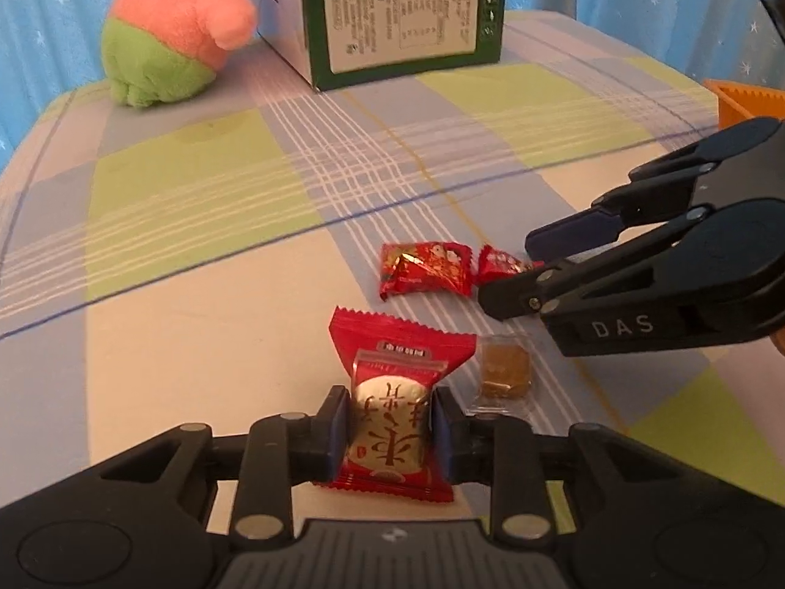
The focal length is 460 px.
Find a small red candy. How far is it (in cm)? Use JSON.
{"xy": [437, 264], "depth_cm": 21.3}
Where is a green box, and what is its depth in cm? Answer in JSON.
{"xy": [369, 13], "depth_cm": 34.3}
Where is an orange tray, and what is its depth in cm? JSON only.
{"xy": [753, 98], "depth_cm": 30.4}
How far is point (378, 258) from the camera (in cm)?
23.9
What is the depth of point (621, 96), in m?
0.392
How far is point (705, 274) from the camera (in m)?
0.097
